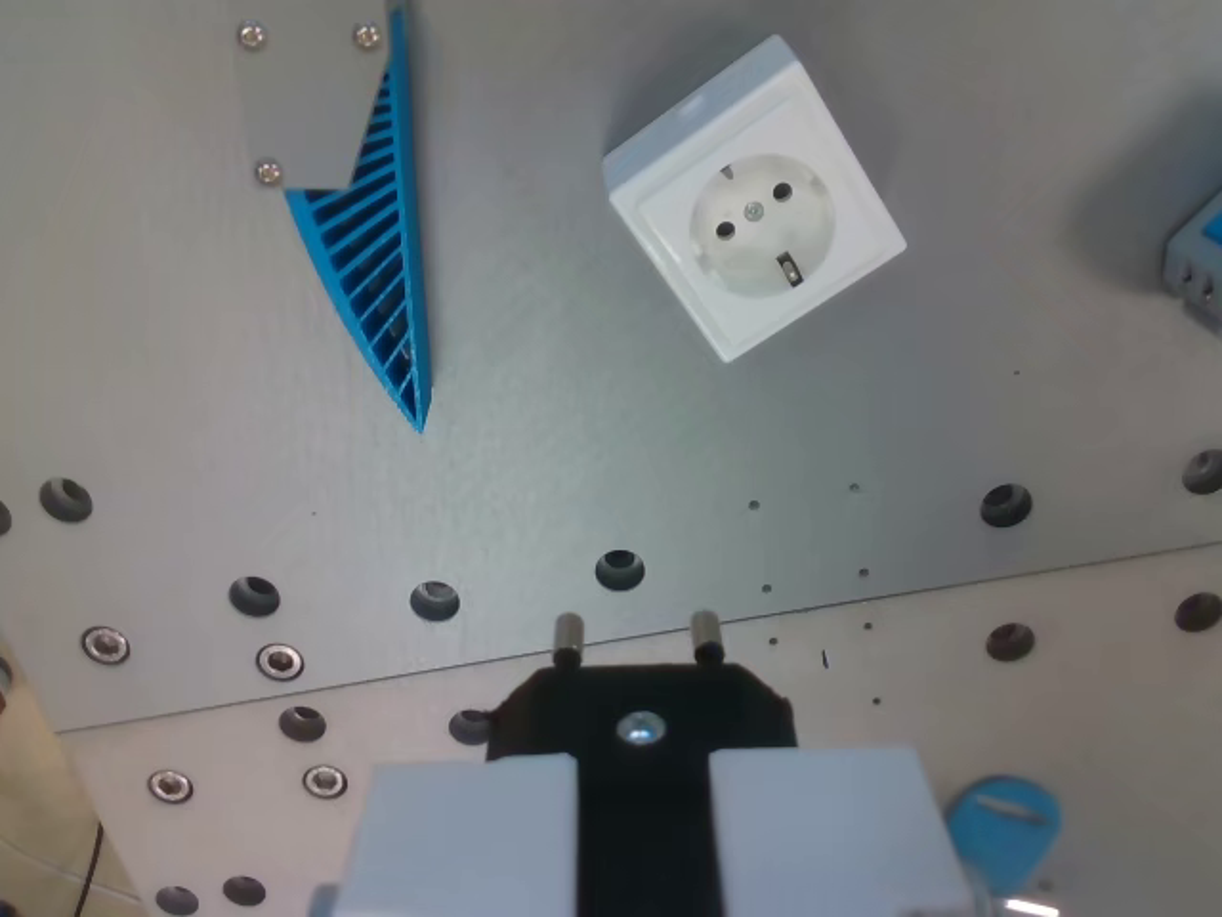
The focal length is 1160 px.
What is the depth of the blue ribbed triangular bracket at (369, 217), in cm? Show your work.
Physical size ≈ 3.4 cm
Edge pixels: (296, 222), (416, 215)
Size in the image = √((416 − 296)² + (222 − 215)²) = 120 px
Depth = focal length × physical size ÷ size in the image = 1160 × 3.4 ÷ 120 = 32.9 cm
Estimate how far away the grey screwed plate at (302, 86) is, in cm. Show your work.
Physical size ≈ 3.5 cm
Edge pixels: (239, 94), (375, 94)
Size in the image = 375 − 239 = 136 px
Depth = focal length × physical size ÷ size in the image = 1160 × 3.5 ÷ 136 = 29.9 cm
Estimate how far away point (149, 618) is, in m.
0.429
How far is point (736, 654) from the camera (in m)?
0.442
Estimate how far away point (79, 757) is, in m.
0.459
